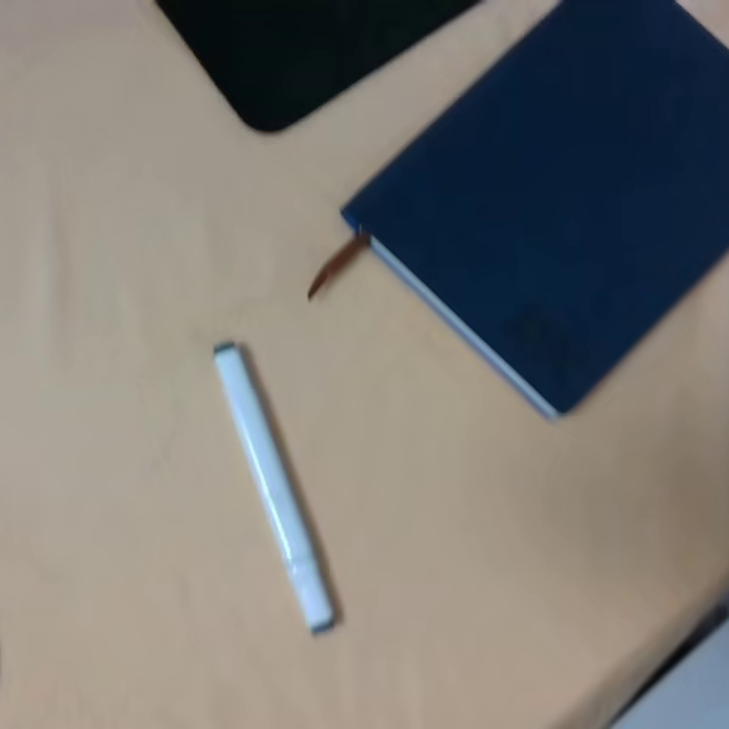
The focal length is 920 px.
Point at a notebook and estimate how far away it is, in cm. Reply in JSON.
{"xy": [588, 198], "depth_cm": 49.3}
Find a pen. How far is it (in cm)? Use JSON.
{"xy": [272, 483], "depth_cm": 46.1}
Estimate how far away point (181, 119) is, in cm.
49.8
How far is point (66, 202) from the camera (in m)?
0.488
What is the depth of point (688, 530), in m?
0.472
